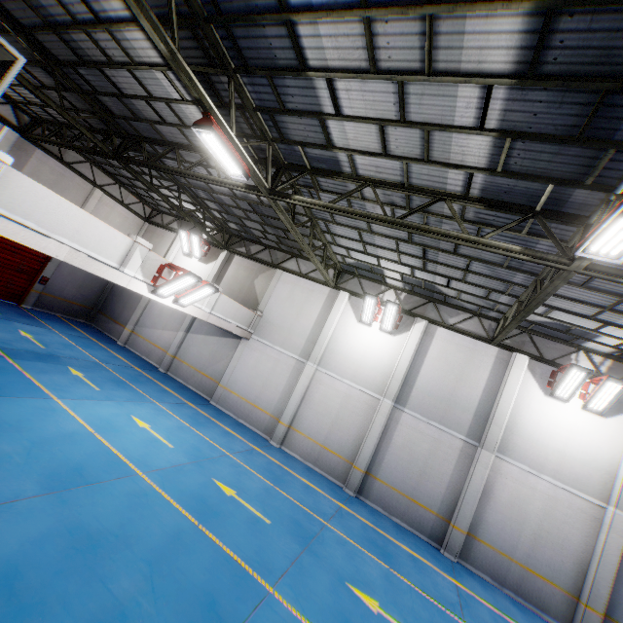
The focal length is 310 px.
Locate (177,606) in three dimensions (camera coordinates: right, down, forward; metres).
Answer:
(-2.05, 4.52, 4.77)

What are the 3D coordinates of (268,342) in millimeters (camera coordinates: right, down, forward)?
(-2262, 1601, 16266)

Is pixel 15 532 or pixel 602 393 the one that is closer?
pixel 15 532

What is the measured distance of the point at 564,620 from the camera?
9984mm

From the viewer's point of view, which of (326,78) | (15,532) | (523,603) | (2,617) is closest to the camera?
(2,617)

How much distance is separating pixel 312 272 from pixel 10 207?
11.9 metres

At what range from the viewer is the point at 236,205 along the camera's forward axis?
47.7 feet

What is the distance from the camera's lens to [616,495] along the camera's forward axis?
1028cm

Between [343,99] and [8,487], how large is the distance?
9.46 m

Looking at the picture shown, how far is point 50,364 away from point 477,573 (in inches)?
674

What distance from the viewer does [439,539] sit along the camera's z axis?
38.0 ft

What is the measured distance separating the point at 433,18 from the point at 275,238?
12685mm

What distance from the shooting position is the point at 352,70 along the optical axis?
557 centimetres

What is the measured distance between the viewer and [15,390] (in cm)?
861

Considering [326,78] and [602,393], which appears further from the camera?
[602,393]

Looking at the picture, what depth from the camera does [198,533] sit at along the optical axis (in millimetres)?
6500

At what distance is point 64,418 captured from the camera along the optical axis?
8.43 meters

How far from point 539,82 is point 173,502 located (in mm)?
10269

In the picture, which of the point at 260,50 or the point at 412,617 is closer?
the point at 260,50

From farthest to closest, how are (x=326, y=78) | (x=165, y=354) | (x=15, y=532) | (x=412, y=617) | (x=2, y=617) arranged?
(x=165, y=354) → (x=412, y=617) → (x=326, y=78) → (x=15, y=532) → (x=2, y=617)

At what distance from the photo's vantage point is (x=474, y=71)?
4.70m

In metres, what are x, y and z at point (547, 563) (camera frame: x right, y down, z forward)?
(7.95, 8.48, 10.49)

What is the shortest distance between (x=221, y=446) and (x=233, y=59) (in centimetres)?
1151
